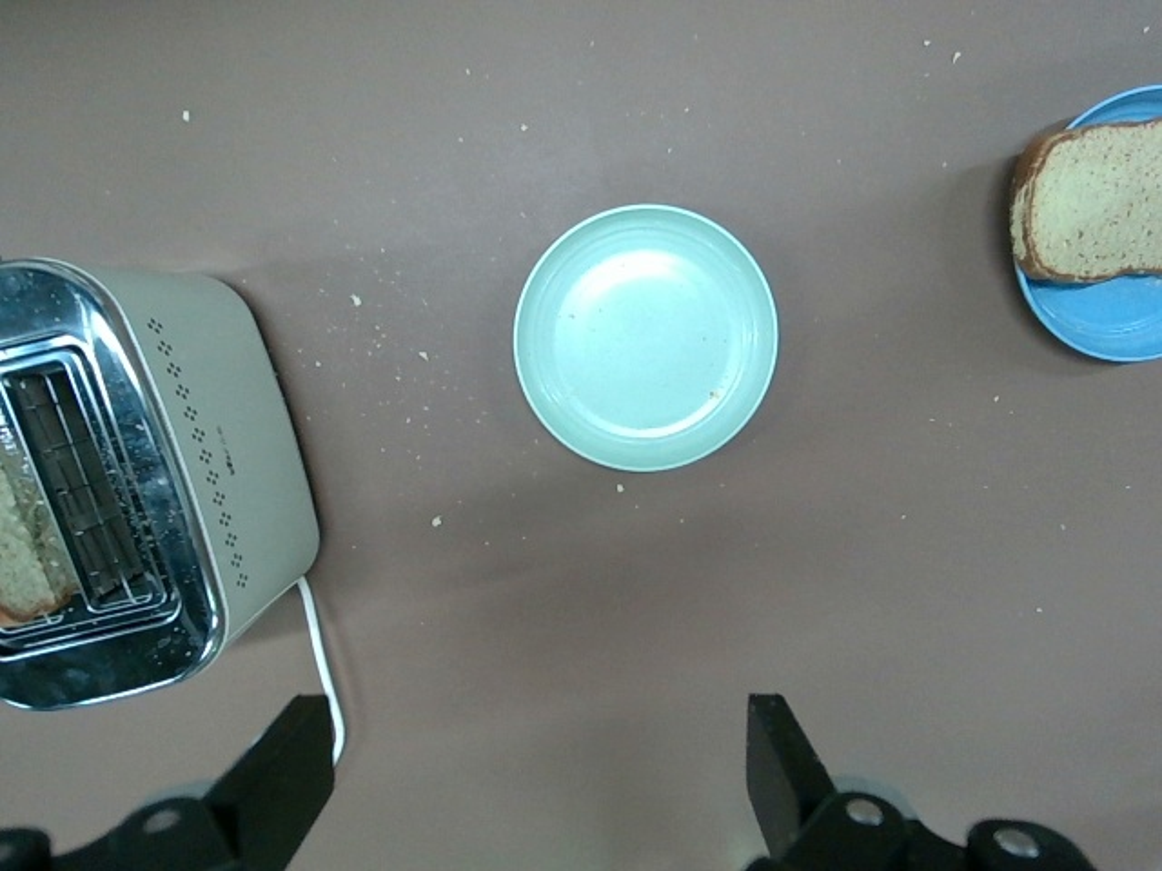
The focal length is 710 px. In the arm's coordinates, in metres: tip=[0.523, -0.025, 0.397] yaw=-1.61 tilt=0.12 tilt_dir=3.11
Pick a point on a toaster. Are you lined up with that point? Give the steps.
Toaster: pixel (202, 452)
Where the gripper would land: (573, 417)
Error right in the picture ≈ -0.213 m
Error up in the picture ≈ 0.008 m (as if seen from straight overhead; perspective puts the point's pixel below the landing spot)
Picture right, in the arm's axes = (cos(yaw), sin(yaw)) = (cos(-1.61), sin(-1.61)) = (-0.039, -0.999)
Picture up, in the arm's axes = (-sin(yaw), cos(yaw)) = (0.999, -0.039)
Move = error right * picture right + error up * picture up = -0.213 * (-0.039, -0.999) + 0.008 * (0.999, -0.039) = (0.016, 0.212) m
New position = tip + move = (0.523, -0.025) + (0.016, 0.212) = (0.539, 0.187) m
Distance to move = sqrt(0.016^2 + 0.212^2) = 0.213 m
Lined up (within 0.02 m)? 0.213 >= 0.02, so no
